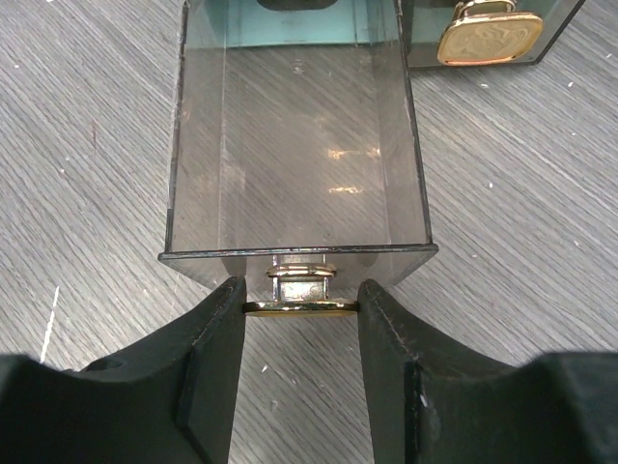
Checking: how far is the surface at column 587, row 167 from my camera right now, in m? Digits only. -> 0.194
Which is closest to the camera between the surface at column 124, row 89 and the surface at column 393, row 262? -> surface at column 393, row 262
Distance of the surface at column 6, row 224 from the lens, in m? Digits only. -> 0.198
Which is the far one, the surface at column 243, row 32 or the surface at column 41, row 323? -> surface at column 243, row 32
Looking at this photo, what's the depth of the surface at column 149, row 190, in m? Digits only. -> 0.200
